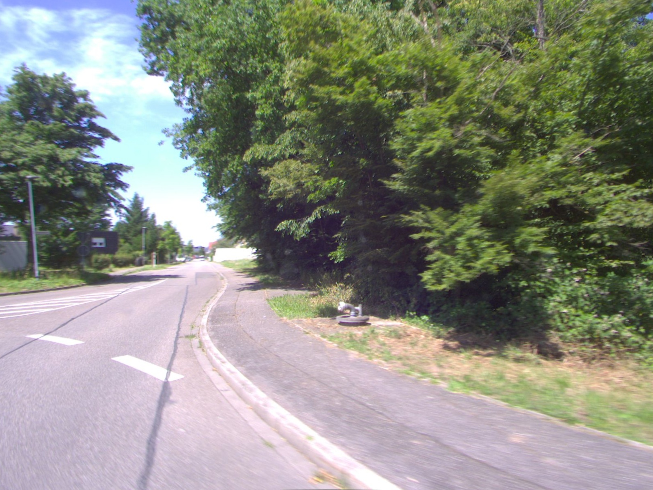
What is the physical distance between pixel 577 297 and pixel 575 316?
89 cm

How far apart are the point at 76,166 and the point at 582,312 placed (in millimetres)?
23126

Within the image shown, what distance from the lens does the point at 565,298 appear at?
6.45 meters

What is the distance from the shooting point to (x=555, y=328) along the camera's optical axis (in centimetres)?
634

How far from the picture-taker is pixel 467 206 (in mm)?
5899

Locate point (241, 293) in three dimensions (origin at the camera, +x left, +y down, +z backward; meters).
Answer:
(3.16, 1.75, -14.90)

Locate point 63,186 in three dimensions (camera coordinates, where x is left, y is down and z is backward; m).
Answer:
(15.34, -3.24, -23.52)

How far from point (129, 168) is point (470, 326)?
22.9 m

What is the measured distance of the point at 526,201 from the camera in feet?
18.1

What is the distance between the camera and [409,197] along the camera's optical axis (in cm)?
680

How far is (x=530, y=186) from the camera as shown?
5.54 m

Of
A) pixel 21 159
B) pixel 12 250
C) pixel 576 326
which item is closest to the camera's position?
pixel 576 326

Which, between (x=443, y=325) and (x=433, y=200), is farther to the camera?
(x=443, y=325)

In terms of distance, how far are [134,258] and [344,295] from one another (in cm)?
4160

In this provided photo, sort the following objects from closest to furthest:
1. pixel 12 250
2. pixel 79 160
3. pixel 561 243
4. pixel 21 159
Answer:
pixel 561 243 < pixel 21 159 < pixel 79 160 < pixel 12 250

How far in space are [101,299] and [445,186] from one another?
12.0 metres

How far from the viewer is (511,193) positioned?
5598 mm

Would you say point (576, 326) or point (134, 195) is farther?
point (134, 195)

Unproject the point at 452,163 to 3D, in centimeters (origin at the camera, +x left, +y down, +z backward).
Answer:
(-215, -132, -682)

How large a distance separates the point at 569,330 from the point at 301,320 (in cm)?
481

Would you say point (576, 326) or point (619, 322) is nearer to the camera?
point (619, 322)

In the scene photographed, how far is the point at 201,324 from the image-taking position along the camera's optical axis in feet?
27.2

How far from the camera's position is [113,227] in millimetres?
67753
